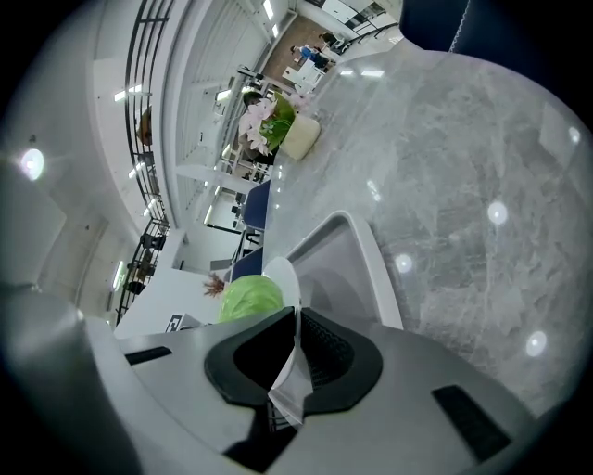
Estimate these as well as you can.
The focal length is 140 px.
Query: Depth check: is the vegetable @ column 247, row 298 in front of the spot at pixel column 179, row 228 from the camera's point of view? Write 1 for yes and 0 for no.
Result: 1
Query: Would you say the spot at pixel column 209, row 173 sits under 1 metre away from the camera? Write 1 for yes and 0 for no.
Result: 0
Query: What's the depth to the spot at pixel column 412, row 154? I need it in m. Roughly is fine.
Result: 0.10 metres
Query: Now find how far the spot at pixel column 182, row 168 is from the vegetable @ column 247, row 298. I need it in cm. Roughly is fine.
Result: 349 centimetres
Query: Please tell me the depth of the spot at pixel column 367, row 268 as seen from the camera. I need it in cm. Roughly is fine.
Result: 11 centimetres
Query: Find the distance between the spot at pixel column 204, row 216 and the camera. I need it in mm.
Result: 4775 millimetres
